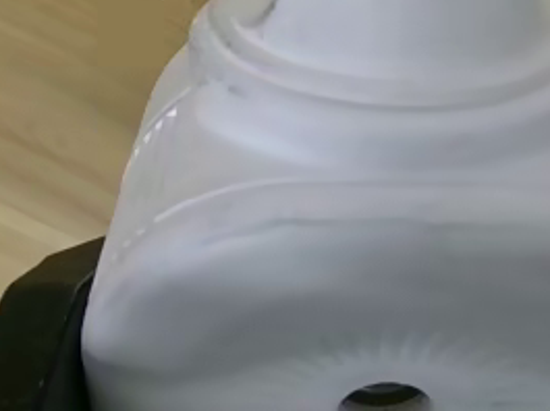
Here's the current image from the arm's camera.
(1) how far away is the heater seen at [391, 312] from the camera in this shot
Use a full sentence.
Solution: From the viewpoint of this photo, the heater seen at [391, 312] is 2.6 inches away.
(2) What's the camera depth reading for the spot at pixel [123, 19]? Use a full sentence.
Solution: From the viewpoint of this photo, the spot at pixel [123, 19] is 5.0 inches away.
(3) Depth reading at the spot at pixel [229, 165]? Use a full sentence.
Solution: The camera is separated from the spot at pixel [229, 165] by 2.7 inches.
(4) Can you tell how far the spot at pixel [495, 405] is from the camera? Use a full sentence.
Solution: Relative to the camera, the spot at pixel [495, 405] sits at a depth of 2.9 inches.
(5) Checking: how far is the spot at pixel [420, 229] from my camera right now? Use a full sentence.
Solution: The spot at pixel [420, 229] sits 2.4 inches from the camera.
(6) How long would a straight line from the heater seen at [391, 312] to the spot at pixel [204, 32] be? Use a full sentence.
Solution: The direct distance between the heater seen at [391, 312] and the spot at pixel [204, 32] works out to 1.2 inches.
